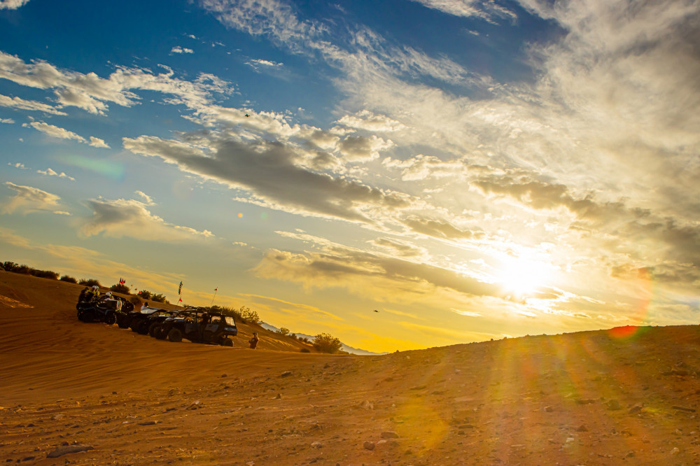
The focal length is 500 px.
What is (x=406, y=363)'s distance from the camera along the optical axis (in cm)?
1403

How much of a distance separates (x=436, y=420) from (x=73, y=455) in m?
5.41

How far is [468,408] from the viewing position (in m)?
8.64

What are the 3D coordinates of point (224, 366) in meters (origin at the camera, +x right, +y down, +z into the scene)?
(-4.31, 4.60, 17.30)

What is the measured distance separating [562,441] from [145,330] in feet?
86.1

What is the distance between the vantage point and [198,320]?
1082 inches

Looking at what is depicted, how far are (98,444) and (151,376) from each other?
875 centimetres

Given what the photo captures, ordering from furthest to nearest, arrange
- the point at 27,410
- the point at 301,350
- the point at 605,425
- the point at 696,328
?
the point at 301,350, the point at 696,328, the point at 27,410, the point at 605,425

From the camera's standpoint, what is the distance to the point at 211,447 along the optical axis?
7391mm

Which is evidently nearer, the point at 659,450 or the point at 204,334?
the point at 659,450

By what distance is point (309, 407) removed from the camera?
32.1 feet

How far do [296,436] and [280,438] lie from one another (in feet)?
0.80

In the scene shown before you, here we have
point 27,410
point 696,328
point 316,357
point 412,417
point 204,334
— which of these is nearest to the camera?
point 412,417

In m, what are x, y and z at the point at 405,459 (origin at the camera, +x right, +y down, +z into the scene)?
(0.71, 2.90, 6.45)

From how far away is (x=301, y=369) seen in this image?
15.4 meters

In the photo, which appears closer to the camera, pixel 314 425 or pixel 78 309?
pixel 314 425

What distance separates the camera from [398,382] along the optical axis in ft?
38.5

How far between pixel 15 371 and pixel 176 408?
11.1m

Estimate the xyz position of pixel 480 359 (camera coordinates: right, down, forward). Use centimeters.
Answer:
(325, 316, 1254)

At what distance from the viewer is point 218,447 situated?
24.2ft

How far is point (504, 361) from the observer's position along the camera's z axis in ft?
39.2

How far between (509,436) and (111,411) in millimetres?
8020

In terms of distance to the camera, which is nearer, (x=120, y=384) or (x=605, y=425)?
(x=605, y=425)
